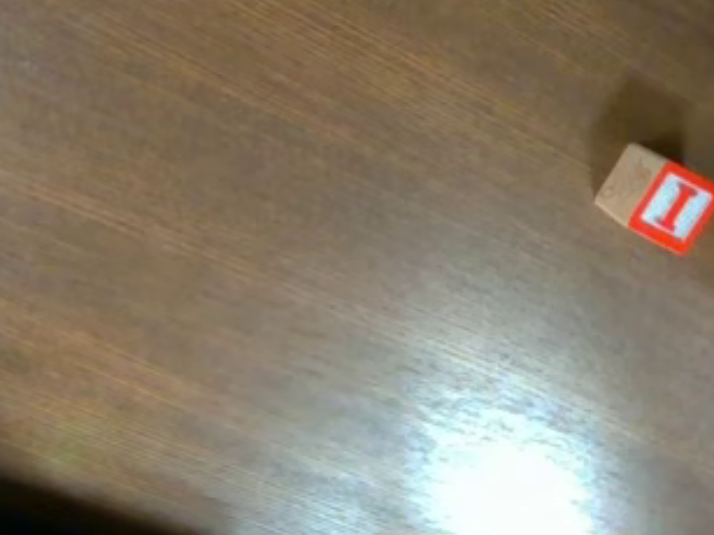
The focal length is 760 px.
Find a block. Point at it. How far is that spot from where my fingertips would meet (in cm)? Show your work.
Where the fingertips would meet: at (323, 464), depth ~ 9.5 cm
Block: at (659, 196), depth ~ 29.3 cm
Ahead = object depth - fingertip depth = 29.3 - 9.5 = 19.8 cm
Right of the fingertips ~ 12.8 cm
Down from the fingertips ~ -3.4 cm
Total distance = sqrt(ahead**2 + right**2 + down**2) = sqrt(19.8**2 + 12.8**2 + (-3.4)**2) = 23.8 cm
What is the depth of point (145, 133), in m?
0.296
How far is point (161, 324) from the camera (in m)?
0.322
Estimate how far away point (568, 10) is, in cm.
29.6
